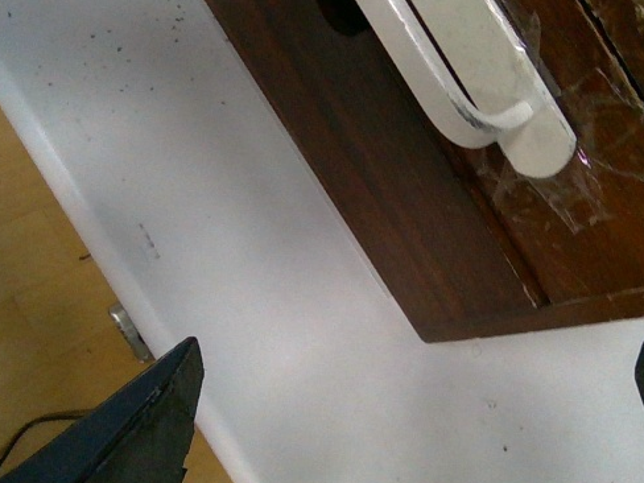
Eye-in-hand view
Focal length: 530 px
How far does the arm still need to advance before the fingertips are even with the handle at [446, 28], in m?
roughly 0.126 metres

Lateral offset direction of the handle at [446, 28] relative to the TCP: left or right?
right

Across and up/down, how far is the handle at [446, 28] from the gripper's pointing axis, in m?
0.021 metres to the right; 0.039 metres up

